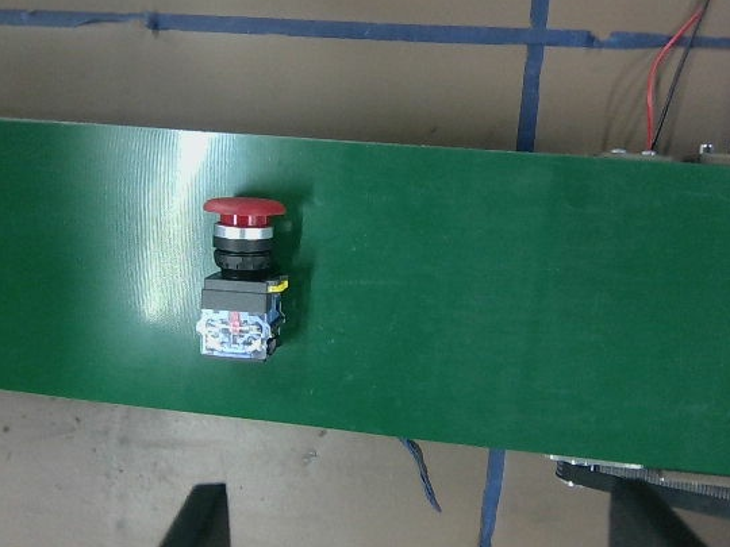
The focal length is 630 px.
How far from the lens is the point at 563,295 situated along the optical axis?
0.31 m

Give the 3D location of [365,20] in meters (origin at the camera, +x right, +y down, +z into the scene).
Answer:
(0.000, -0.152, 0.376)

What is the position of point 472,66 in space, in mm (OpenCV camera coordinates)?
(64, -123, 371)

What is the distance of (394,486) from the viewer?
0.40 metres

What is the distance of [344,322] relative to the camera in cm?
32.7

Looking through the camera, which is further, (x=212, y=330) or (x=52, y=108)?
(x=52, y=108)

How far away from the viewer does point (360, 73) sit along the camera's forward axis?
38.0 centimetres

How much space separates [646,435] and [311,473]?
0.676 feet

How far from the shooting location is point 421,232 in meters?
0.32

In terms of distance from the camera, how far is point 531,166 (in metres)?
0.30

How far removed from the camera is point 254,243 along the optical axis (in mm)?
308

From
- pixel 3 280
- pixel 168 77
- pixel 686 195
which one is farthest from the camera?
pixel 168 77

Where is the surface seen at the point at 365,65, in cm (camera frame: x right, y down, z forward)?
(0.0, -12.6, 37.9)

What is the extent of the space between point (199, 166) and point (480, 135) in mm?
164

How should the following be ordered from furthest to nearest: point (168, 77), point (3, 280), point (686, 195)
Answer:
1. point (168, 77)
2. point (3, 280)
3. point (686, 195)

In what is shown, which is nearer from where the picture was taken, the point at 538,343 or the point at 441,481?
the point at 538,343

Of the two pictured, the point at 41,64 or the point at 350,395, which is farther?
the point at 41,64

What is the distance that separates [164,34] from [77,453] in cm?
28.2

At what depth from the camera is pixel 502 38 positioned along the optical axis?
0.37m

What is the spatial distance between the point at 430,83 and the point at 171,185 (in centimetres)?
16.3

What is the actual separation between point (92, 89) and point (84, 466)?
250 millimetres

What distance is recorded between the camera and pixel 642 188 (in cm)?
30.0

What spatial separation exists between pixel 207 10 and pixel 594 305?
0.29 m
